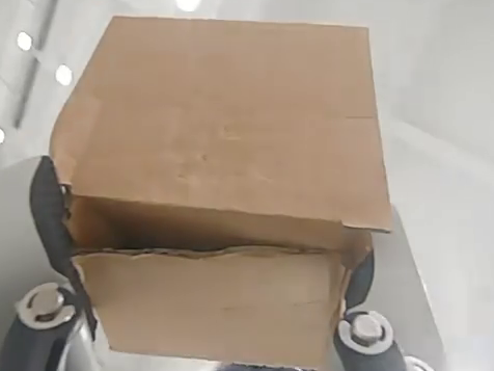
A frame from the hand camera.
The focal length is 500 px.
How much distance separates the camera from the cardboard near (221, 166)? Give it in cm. 11.4 cm
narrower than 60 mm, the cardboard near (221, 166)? no
